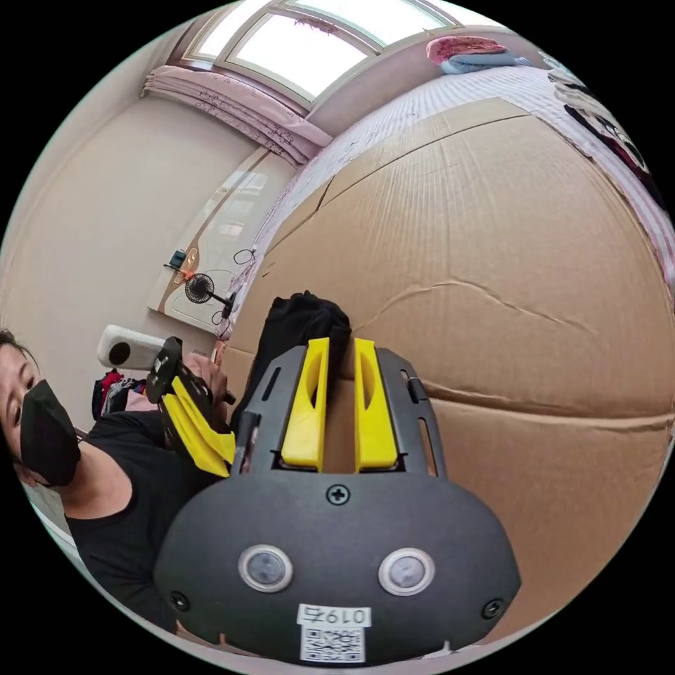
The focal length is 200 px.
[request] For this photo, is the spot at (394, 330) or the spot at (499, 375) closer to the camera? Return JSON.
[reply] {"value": "spot at (499, 375)"}
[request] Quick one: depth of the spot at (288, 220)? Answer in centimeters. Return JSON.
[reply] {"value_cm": 85.4}
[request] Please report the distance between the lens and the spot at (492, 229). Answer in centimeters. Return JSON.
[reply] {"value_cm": 13.9}
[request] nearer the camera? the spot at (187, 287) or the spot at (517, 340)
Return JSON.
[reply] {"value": "spot at (517, 340)"}
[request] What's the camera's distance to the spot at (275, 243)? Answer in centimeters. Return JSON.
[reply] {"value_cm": 84.6}
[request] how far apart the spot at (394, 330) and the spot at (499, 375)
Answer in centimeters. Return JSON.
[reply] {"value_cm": 10.5}
